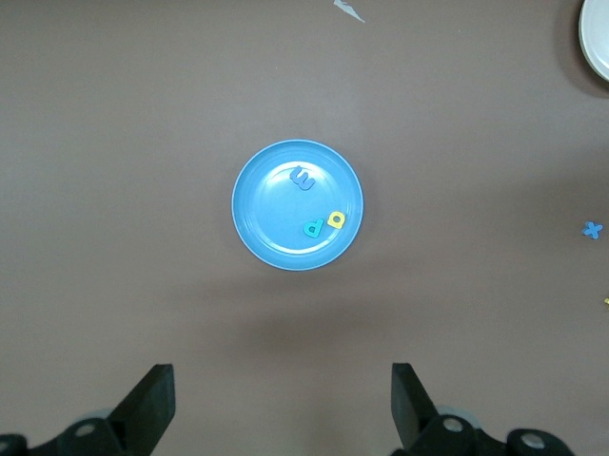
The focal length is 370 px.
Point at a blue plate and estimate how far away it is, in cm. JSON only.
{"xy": [297, 203], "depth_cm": 57.4}
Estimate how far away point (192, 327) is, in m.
0.60
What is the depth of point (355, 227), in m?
0.56
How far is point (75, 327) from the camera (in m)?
0.60
